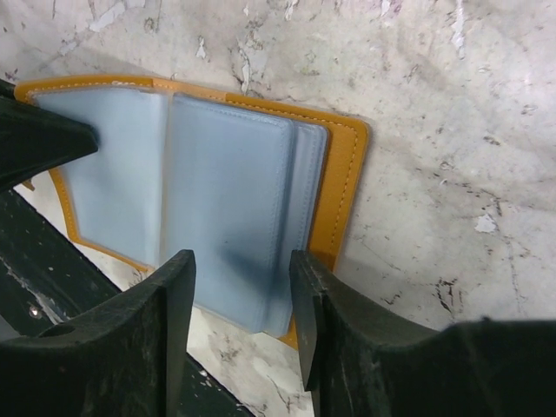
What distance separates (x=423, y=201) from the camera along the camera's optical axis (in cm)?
13.3

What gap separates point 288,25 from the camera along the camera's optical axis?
137mm

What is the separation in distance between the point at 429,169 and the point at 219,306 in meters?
0.111

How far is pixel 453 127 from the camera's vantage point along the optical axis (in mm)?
123

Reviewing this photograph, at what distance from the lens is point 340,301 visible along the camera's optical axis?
9.1cm

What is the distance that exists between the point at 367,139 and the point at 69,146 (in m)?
0.133

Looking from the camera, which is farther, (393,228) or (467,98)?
(393,228)

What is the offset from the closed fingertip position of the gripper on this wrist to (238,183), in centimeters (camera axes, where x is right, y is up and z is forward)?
(-0.3, 3.0, 0.7)

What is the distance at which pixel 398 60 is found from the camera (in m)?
0.124

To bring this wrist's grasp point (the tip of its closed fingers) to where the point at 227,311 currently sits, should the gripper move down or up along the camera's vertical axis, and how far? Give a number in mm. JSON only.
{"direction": "down", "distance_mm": 30}

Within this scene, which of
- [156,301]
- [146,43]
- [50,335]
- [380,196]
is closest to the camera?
[50,335]

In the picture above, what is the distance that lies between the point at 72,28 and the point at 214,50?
89mm

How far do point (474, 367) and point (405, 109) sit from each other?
0.352 feet

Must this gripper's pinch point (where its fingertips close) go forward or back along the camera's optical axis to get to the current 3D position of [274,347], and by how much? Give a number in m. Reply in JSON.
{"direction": "forward", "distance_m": 0.032}

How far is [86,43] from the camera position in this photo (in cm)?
18.4

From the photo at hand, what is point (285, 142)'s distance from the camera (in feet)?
0.464

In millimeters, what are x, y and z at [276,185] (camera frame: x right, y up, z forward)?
(-1, 9, 148)

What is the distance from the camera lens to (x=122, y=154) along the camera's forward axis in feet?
0.585

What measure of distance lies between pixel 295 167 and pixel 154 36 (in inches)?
3.50

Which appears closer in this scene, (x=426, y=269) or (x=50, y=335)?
(x=50, y=335)

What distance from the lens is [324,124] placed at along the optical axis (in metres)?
0.138

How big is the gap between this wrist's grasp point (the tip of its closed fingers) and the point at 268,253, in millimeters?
14

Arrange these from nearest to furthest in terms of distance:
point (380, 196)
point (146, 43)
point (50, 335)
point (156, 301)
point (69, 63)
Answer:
point (50, 335)
point (156, 301)
point (380, 196)
point (146, 43)
point (69, 63)

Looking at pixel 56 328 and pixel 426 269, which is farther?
pixel 426 269

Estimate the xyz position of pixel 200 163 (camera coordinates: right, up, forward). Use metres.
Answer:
(-0.034, 0.019, 0.162)

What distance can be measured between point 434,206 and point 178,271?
8.9 centimetres

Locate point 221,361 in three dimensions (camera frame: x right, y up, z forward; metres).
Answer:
(-0.031, -0.083, 0.201)
